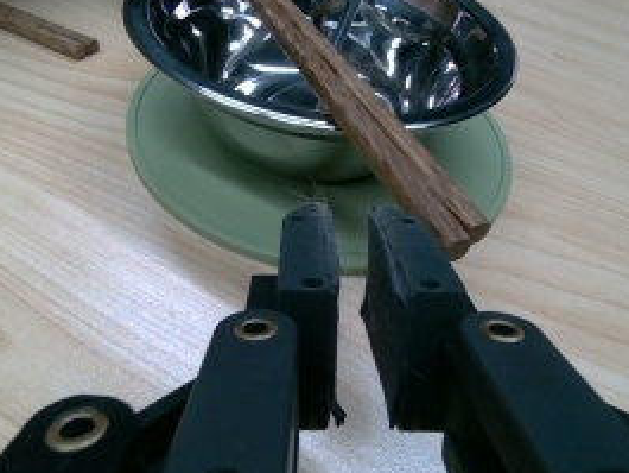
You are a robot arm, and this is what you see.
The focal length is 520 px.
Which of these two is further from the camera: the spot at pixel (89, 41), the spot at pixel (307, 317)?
The spot at pixel (89, 41) lies farther out.
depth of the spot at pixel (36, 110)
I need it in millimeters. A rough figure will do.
Maybe 206 millimetres.
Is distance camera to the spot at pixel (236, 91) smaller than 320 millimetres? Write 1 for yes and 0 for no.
1
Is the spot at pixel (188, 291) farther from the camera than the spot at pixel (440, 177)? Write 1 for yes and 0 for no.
1
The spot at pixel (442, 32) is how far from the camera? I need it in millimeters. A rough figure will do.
It's about 214 millimetres away.
